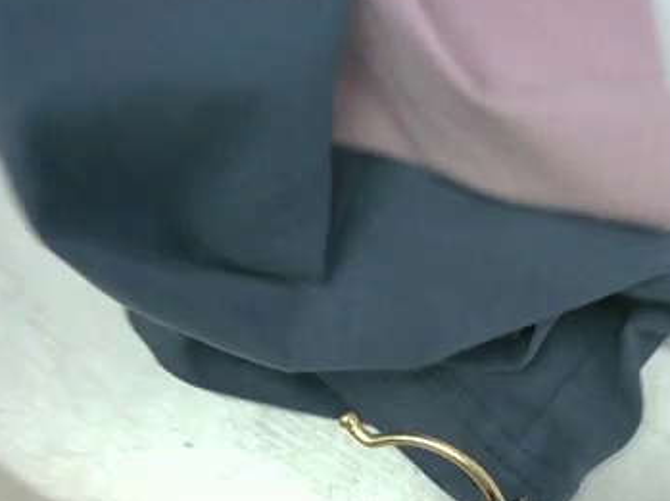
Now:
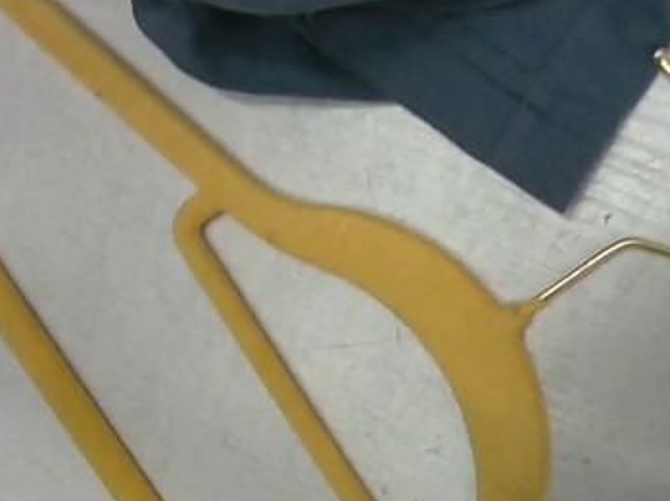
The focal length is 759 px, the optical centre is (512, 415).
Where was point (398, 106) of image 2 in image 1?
[374, 430]
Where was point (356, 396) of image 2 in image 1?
out of view
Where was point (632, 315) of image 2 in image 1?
out of view
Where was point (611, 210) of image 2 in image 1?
out of view
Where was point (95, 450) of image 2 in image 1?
out of view
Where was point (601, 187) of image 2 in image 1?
out of view
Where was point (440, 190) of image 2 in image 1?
out of view
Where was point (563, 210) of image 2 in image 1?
out of view
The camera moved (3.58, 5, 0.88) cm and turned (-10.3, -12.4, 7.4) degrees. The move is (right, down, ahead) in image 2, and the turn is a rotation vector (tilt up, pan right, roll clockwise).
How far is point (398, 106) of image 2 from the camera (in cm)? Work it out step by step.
In image 1: (374, 430)
Lens distortion: small
With the camera's turn undone = (374, 430) rotated by (10.3, 12.4, -7.4) degrees = (533, 300)
Parallax in y = 300 - 106 = 194 px
Pixels from centre = 300 - 415 = -115 px
Depth = (focal length * move down - pixels from centre * move ahead) / parallax = (759 * 5 - (-115) * 0.88) / 194 = (3795 - (-101.2)) / 194 = 3896.2 / 194 = 20.1 cm
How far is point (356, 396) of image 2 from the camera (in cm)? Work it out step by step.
In image 1: out of view, so can't triangulate
Depth ~ 21.9 cm
